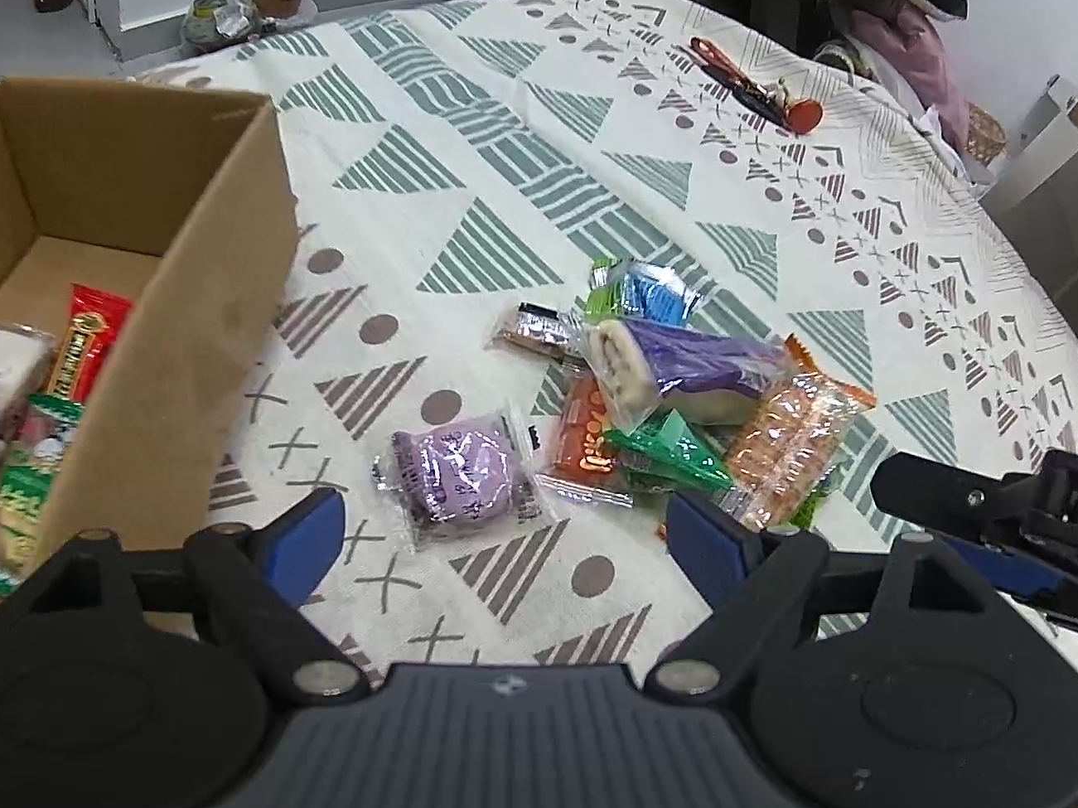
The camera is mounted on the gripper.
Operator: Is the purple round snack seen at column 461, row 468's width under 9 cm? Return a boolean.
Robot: true
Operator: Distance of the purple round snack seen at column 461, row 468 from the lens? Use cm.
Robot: 21.8 cm
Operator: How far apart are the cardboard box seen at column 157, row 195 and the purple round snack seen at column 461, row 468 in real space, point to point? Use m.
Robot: 0.176 m
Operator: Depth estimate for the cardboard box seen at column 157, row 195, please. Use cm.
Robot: 23.2 cm
